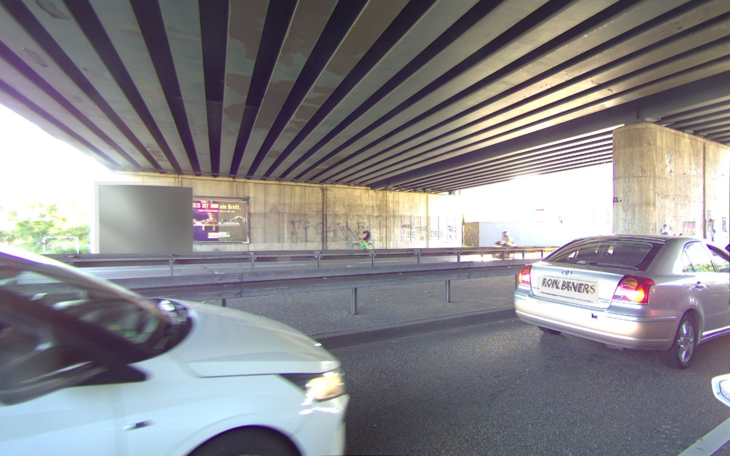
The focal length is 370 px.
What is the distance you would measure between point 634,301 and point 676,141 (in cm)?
1281

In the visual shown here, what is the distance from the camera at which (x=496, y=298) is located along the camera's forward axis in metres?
7.15

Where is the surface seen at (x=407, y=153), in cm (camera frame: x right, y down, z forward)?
(198, -372, 1876)

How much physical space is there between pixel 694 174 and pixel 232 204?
2338cm

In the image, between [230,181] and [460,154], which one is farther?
[230,181]

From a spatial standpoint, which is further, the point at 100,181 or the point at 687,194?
the point at 100,181

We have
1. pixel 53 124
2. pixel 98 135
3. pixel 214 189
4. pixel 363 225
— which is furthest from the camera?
pixel 363 225

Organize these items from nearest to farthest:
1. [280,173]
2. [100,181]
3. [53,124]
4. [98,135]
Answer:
[53,124] < [98,135] < [100,181] < [280,173]

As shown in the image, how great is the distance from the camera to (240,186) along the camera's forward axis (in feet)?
80.7

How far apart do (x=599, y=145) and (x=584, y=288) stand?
1598 cm

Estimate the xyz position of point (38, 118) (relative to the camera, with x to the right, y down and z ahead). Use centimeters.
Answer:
(-1122, -367, 1275)

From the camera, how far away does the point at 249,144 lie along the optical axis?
16.7 m

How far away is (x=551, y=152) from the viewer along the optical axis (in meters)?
19.6

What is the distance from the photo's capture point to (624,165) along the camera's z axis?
486 inches

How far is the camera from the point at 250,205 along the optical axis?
24939 mm

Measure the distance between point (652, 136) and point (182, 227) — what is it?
23.3 meters

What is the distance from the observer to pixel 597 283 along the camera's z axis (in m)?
4.14

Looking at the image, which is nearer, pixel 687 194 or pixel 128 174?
pixel 687 194

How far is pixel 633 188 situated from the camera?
1218cm

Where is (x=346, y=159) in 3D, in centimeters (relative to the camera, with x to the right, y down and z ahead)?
(-114, -370, 2004)

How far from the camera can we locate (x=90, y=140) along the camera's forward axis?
1591 cm

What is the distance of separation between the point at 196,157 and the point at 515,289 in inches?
743

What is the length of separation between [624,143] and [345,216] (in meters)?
19.2
